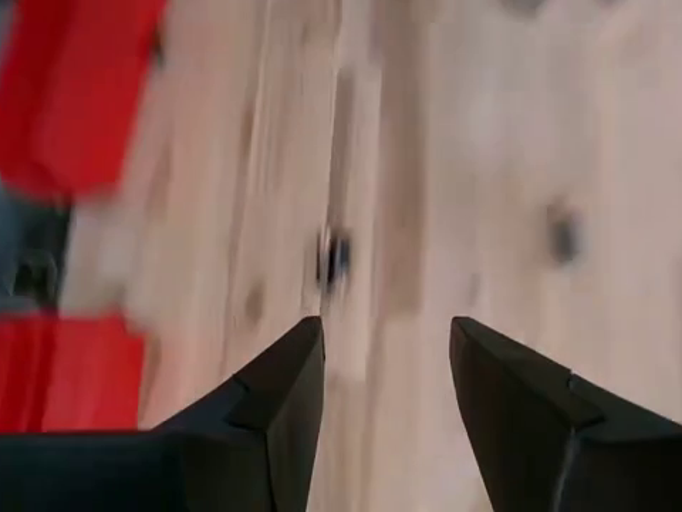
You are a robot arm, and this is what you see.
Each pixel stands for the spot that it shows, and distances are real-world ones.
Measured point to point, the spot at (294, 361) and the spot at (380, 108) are 14.6 in apart.
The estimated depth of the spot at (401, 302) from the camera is 14.6 in.
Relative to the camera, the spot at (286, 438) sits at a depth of 2.7 in.
